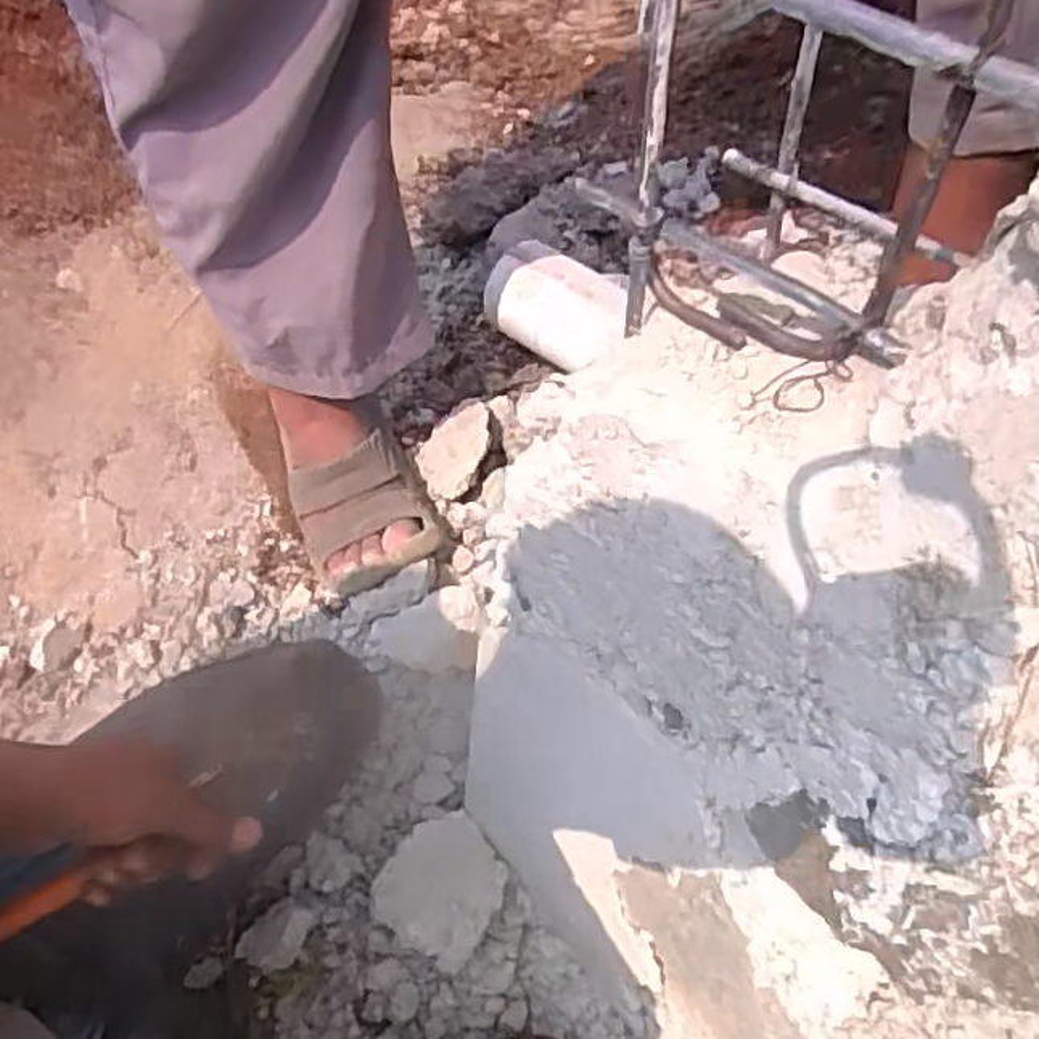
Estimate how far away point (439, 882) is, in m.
0.700
